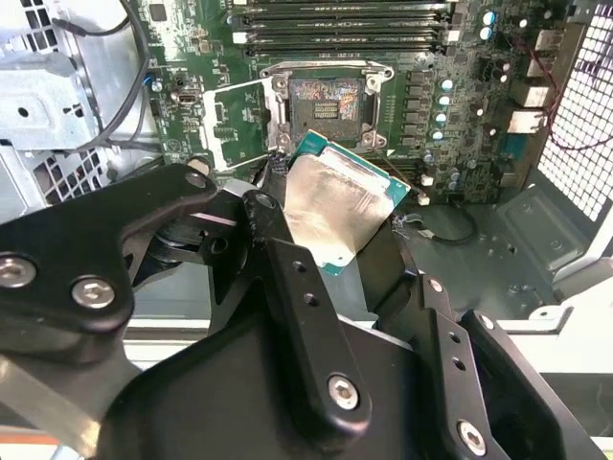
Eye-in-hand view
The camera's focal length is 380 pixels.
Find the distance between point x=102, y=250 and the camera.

Around 68 millimetres.

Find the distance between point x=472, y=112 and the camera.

Around 305 millimetres.

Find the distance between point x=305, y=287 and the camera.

Around 81 millimetres.

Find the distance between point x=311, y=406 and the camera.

Around 58 millimetres.

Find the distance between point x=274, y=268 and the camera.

Around 83 millimetres.

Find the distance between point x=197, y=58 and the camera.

Around 287 millimetres.

